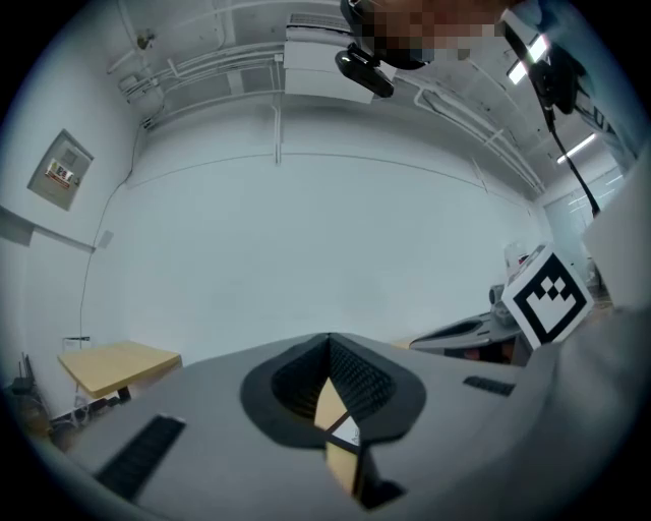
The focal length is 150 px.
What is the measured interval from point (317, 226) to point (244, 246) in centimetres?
41.7

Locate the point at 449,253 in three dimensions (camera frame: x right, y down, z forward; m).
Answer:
(0.921, -0.053, 0.975)

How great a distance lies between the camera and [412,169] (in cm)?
108.5

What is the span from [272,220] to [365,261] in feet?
1.89

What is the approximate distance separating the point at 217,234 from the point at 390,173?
1.24m

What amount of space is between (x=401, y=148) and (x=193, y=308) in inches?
76.76

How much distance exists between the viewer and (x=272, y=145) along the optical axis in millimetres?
921

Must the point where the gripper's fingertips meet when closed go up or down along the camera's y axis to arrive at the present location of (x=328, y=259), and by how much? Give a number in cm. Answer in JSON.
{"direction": "up", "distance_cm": 5.8}

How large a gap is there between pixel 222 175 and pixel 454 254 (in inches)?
68.95

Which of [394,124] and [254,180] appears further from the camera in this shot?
[394,124]

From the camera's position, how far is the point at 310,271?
80.1 centimetres

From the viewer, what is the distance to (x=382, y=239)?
902mm

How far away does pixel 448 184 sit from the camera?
113.8 cm

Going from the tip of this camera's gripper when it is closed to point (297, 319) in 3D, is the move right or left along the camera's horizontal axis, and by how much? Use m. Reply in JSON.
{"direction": "left", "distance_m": 0.153}

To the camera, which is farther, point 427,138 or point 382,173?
point 427,138

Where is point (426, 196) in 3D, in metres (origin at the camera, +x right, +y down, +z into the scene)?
(0.798, -0.510, 1.044)

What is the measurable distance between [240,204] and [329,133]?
89.4cm

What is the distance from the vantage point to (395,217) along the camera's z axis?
949mm

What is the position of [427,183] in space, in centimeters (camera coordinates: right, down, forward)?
(85.7, -65.4, 108.2)

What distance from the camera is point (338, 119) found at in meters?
1.09

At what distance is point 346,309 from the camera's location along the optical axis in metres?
0.79

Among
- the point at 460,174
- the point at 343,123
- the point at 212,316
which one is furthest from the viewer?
the point at 460,174

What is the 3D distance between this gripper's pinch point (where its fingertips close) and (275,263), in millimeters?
724

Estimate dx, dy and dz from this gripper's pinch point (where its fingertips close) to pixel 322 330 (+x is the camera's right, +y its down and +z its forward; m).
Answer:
(-0.025, 0.303, 0.640)

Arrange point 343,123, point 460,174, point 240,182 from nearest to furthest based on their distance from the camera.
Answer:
point 240,182 → point 343,123 → point 460,174

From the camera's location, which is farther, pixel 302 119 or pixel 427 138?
pixel 427 138

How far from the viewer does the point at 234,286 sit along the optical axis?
720 mm
